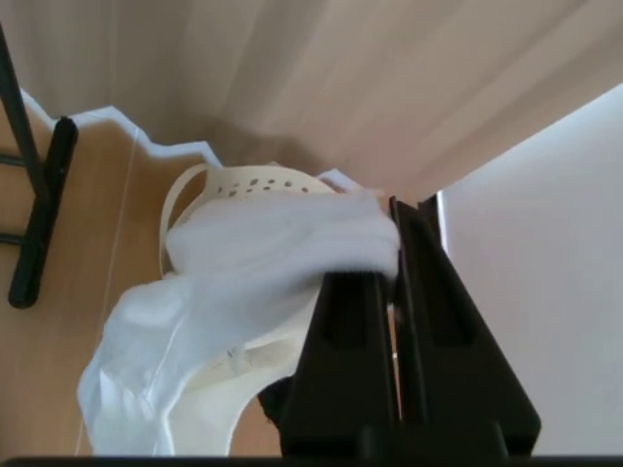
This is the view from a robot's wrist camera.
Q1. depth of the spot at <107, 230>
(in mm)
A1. Around 963 millimetres.

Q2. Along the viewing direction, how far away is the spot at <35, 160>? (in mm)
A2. Around 728 millimetres.

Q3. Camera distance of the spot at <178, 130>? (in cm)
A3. Around 101.4 centimetres.

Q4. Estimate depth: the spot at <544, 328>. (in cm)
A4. Around 89.1 centimetres.

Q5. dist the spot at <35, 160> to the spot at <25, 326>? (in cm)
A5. Around 33.4 centimetres.

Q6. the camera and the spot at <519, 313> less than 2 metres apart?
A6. Yes.

